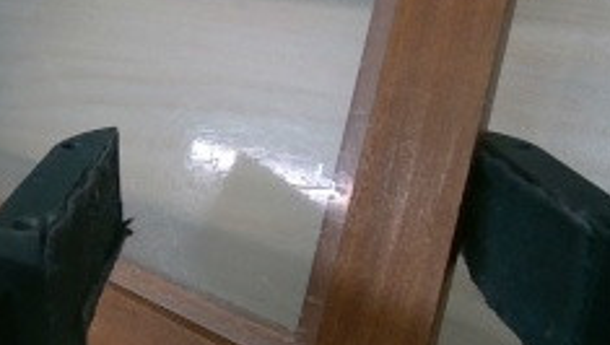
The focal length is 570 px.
Tell me how far into the scene the point at <359, 221> sits, measured from the camera. In millimeters, please. approx. 85 mm
Tell me how far into the scene the point at <445, 226> sits, measured from the camera. In millimeters, please. approx. 81 mm
Tell me how far into the scene the point at <86, 193> sits, measured from the camera. In millimeters, please. approx. 77 mm
Tell me how far into the scene the point at <349, 297> sits, measured from the camera. In millimeters, please. approx. 85 mm
Tell me how far into the scene the point at <572, 154> sits, measured from the camera. In millimeters, please. approx. 155 mm
